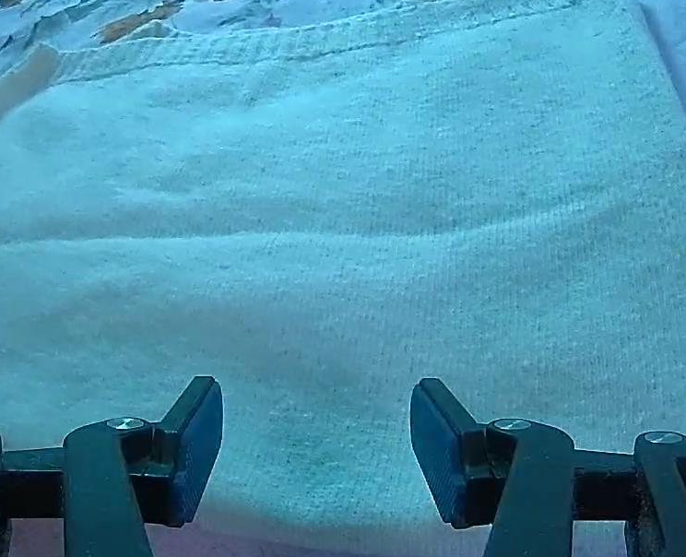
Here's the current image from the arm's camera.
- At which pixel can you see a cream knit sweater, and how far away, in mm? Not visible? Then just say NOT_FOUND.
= (318, 219), 249 millimeters
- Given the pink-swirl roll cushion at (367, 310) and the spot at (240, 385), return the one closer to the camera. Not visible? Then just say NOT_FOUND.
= NOT_FOUND
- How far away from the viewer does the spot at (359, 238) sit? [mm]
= 237
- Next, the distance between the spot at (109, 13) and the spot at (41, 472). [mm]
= 452
